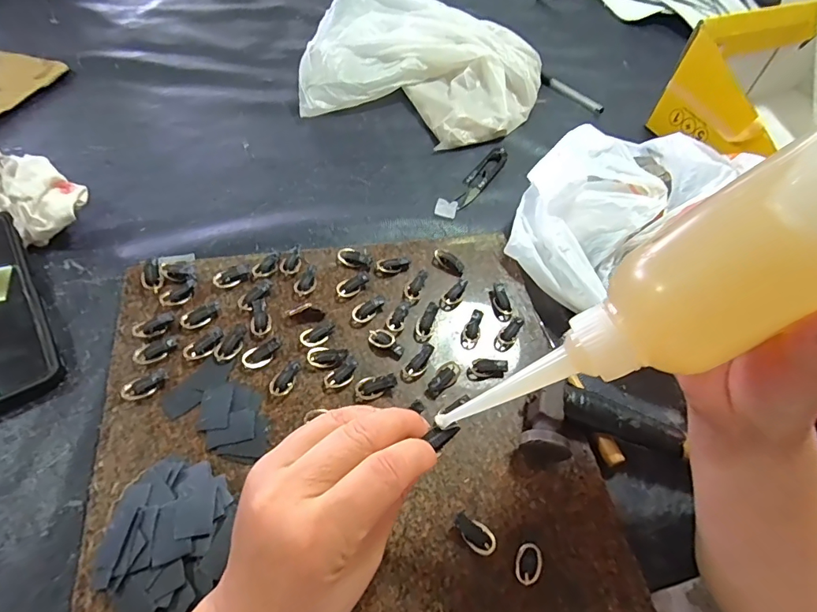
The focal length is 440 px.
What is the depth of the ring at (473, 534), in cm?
24.7
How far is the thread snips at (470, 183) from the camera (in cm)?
43.1
